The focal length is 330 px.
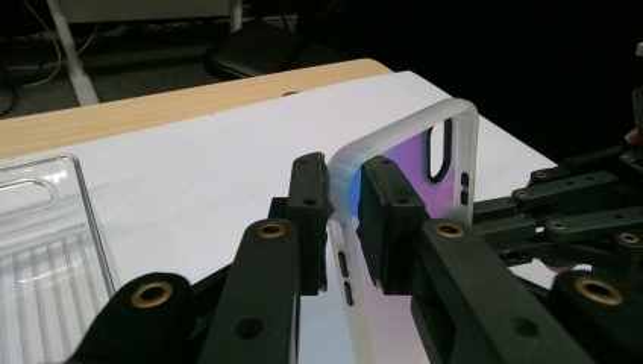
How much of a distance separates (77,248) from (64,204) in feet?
0.120

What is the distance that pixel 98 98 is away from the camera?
4.520 ft

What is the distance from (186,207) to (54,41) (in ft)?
5.919

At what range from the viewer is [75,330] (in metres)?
0.217

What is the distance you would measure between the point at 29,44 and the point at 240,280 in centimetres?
202.8

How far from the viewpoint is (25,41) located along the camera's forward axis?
57.44 inches

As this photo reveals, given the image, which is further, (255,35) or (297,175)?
(255,35)

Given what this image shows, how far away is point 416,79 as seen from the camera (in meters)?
0.596

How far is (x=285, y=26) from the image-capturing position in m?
2.003

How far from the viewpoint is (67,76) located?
1434mm

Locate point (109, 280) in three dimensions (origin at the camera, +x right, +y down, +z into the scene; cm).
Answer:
(-11.7, 5.6, 18.2)

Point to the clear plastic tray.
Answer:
[46, 243]

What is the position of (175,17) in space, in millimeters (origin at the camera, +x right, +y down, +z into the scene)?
(-664, -754, 1501)

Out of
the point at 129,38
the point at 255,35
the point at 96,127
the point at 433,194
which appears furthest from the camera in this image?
the point at 129,38

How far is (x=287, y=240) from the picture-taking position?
72mm

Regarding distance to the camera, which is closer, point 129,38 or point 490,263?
point 490,263

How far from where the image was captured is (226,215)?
30.7cm

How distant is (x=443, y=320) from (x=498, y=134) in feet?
1.732
